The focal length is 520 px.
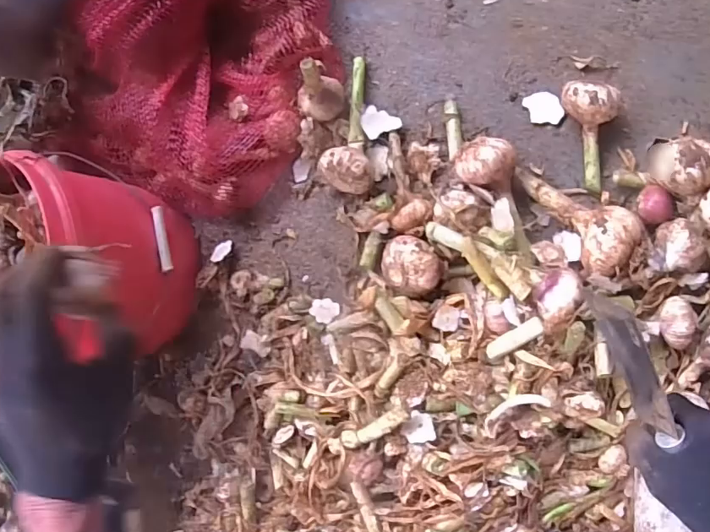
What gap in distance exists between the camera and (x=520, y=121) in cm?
49.0

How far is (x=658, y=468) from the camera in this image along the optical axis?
0.982 ft

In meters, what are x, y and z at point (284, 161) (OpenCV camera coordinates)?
(-0.075, -0.115, 0.554)

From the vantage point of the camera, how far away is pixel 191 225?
59.0cm

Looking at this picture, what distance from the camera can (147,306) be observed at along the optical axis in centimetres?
48.2

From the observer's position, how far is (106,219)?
436mm

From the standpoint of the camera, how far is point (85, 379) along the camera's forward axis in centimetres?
24.0

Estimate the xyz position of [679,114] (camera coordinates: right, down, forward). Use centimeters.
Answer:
(31.9, -17.1, 43.8)

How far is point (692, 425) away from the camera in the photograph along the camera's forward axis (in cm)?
29.9

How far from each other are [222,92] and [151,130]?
0.10 m

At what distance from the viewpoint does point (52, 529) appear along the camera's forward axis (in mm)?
222

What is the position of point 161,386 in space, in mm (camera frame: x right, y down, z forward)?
(-243, 141, 605)

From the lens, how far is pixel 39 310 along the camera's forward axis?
0.22m
